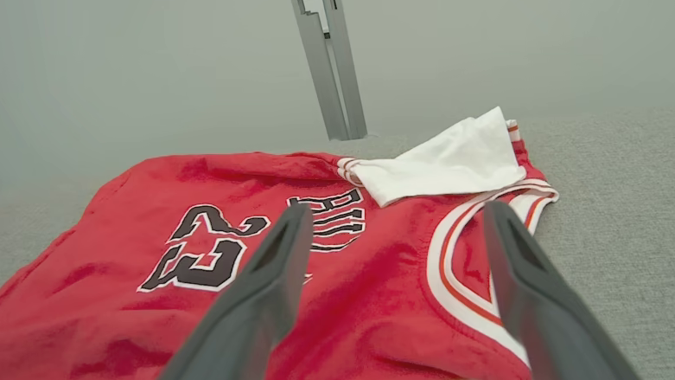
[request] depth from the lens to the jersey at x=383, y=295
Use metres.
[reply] I'd say 0.25 meters.
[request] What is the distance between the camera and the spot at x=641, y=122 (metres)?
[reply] Maybe 0.38 meters.
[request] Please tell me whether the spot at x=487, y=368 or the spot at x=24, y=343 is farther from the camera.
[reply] the spot at x=24, y=343
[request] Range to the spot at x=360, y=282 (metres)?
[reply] Approximately 0.24 meters.
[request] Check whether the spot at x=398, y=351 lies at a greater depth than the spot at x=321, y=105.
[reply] No.
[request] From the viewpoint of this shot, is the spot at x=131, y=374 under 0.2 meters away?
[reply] No.
